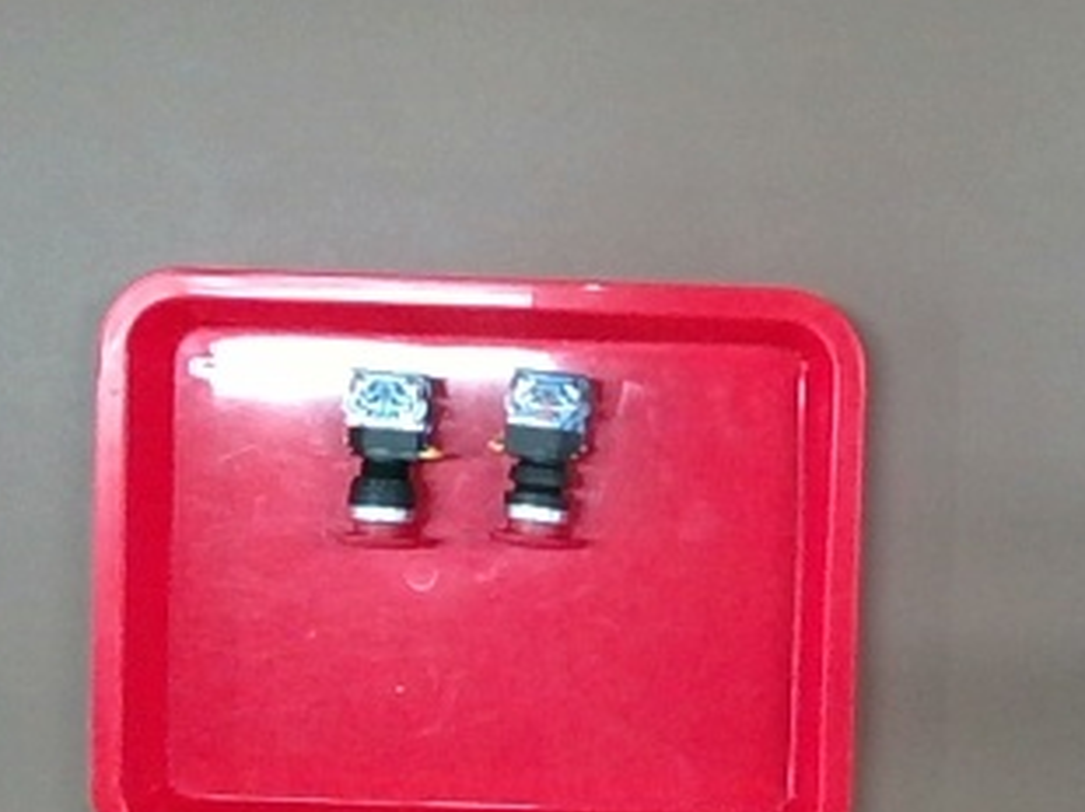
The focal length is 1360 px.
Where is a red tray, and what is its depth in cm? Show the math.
Position in the image: (467, 701)
Edge pixels: (100, 567), (856, 590)
Apparent size = √((856 - 100)² + (590 - 567)²) = 756 px
Actual size ≈ 33.0 cm
Depth = focal length × actual size / apparent size = 1360 × 33.0 / 756 = 59.4 cm
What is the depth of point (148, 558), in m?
0.600
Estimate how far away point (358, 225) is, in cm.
61.2
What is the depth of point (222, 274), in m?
0.587
